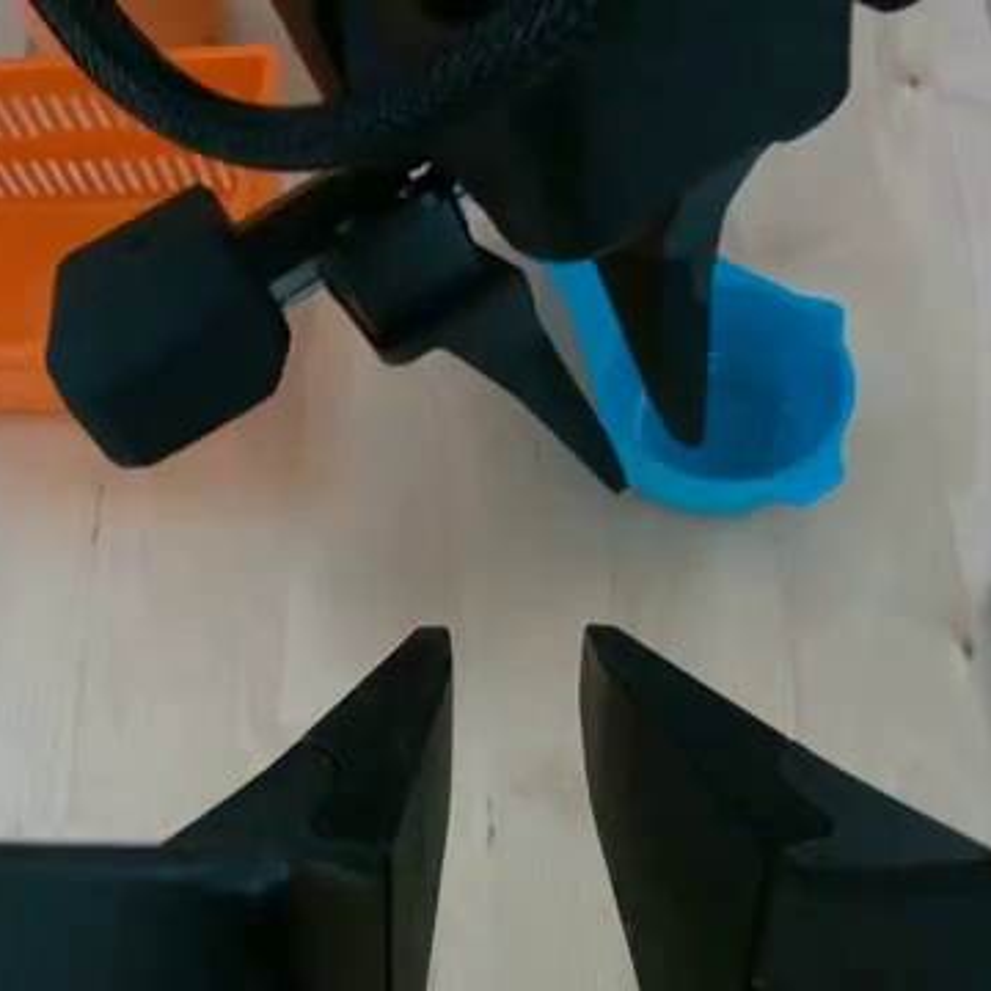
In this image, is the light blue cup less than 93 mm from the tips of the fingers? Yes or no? no
